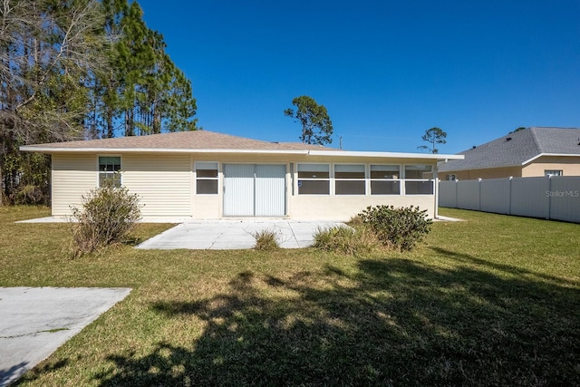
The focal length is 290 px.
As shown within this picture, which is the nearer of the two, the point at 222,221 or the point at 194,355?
the point at 194,355

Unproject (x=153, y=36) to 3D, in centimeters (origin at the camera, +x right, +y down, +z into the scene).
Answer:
(-1003, -1153, 2105)

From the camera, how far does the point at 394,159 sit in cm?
1148

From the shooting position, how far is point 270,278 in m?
4.23

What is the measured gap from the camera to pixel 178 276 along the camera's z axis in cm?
427

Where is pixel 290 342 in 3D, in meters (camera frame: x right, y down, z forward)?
(0.00, 1.31, 2.53)

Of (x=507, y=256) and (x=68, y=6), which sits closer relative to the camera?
(x=507, y=256)

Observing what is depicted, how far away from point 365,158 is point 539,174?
12.1 m

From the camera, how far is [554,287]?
153 inches

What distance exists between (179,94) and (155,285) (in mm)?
22827

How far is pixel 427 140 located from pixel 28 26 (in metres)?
49.3

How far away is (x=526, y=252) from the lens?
19.4ft

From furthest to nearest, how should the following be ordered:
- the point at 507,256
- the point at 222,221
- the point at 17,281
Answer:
the point at 222,221
the point at 507,256
the point at 17,281

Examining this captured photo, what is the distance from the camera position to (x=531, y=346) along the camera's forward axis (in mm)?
2469

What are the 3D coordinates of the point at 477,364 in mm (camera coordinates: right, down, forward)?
(1461, 1337, 2234)

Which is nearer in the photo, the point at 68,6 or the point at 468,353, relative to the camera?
the point at 468,353

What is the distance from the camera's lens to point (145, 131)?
70.0 feet

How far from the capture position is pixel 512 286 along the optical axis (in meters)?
3.91

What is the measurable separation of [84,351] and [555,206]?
15231mm

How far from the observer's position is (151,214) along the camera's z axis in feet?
36.3

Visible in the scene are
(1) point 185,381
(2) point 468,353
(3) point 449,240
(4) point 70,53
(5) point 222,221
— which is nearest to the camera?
(1) point 185,381

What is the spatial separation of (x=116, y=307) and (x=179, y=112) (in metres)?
22.8

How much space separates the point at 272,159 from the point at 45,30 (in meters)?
15.4
